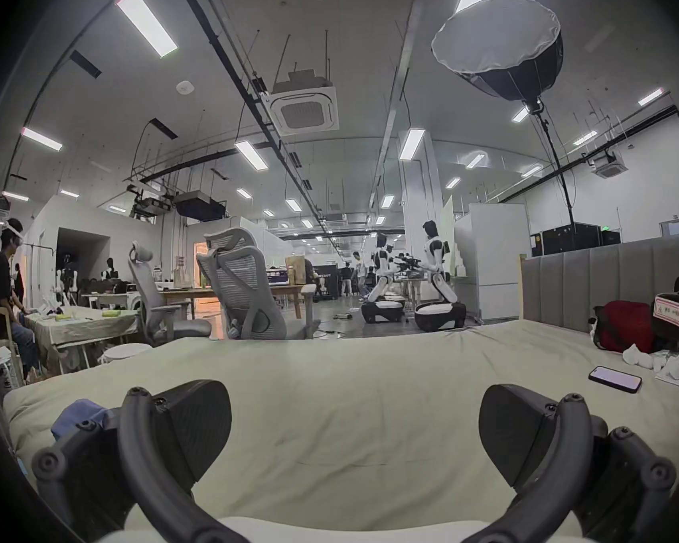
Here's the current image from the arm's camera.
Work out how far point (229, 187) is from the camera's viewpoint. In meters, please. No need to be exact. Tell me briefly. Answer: Point (229, 187) has a depth from the camera of 7.13 meters.
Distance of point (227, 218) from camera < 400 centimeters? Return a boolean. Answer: false
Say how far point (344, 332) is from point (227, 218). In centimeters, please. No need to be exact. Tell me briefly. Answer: Straight-line distance, point (344, 332) to point (227, 218): 589 centimeters.
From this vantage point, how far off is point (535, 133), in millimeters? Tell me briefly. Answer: The depth of point (535, 133) is 4426 millimeters.
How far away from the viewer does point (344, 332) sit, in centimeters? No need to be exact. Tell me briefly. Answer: Seen from the camera, point (344, 332) lies at a depth of 326 centimeters.
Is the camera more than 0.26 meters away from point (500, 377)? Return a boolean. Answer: true
